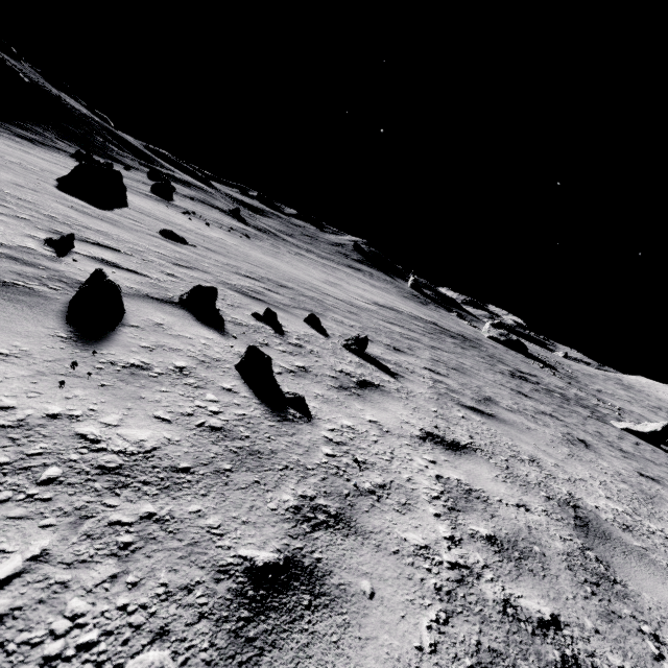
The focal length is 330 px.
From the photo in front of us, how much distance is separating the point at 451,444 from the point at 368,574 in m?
2.06

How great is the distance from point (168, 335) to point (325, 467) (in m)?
1.63

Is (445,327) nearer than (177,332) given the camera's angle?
No

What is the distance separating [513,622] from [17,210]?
255 inches

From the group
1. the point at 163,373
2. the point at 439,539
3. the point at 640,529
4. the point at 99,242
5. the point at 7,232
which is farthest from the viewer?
the point at 99,242

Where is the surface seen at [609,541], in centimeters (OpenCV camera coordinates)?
(201, 151, 244)

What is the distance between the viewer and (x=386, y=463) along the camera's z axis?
6.89ft

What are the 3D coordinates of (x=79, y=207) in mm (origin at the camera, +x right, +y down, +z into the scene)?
(-5662, -2825, 7441)

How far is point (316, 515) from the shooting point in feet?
4.55

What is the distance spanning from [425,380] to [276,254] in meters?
19.9

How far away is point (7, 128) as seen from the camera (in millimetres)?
29391

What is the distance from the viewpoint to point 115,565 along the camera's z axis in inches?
34.9

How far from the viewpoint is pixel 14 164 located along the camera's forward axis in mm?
10172

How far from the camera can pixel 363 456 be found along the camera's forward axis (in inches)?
81.2

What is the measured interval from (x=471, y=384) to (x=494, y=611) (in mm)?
6782

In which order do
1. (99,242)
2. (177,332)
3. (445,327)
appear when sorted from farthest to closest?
1. (445,327)
2. (99,242)
3. (177,332)

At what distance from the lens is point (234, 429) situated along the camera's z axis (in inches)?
68.3

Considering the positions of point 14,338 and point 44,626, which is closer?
point 44,626

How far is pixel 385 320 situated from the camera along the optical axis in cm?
1393

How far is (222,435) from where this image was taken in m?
1.64

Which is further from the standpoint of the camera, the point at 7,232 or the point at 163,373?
the point at 7,232

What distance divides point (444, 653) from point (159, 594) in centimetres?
87

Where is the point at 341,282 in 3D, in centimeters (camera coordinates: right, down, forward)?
(59, -387, 2502)
